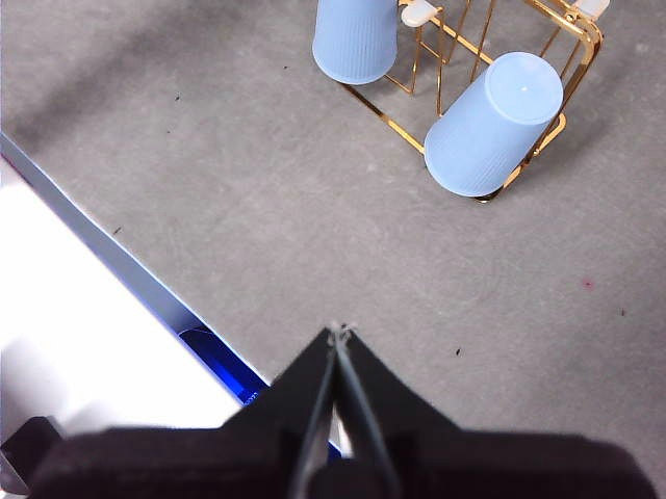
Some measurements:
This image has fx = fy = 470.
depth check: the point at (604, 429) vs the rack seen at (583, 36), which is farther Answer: The point at (604, 429)
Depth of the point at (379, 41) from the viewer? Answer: 43 centimetres
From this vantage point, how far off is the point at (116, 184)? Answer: 48 centimetres
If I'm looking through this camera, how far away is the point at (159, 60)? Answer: 53 centimetres
